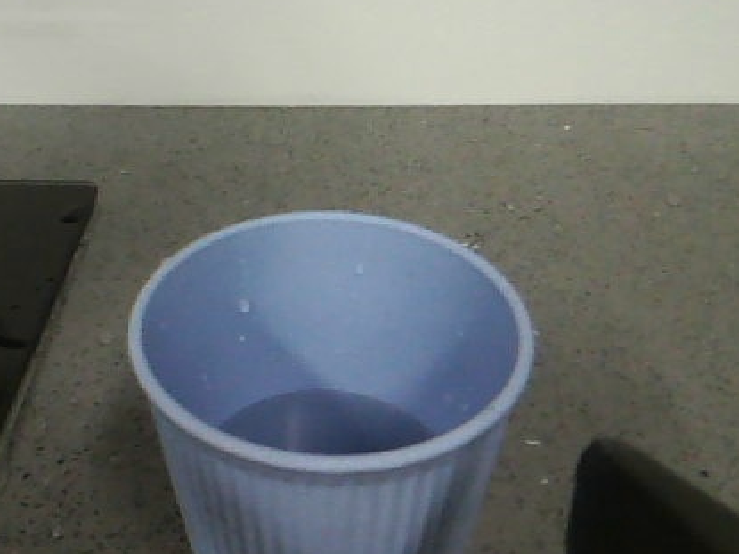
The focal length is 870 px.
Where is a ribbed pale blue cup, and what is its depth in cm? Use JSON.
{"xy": [332, 362], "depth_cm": 23.7}
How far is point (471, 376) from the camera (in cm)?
20.3
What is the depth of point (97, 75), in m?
0.507
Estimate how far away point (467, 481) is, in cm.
17.0
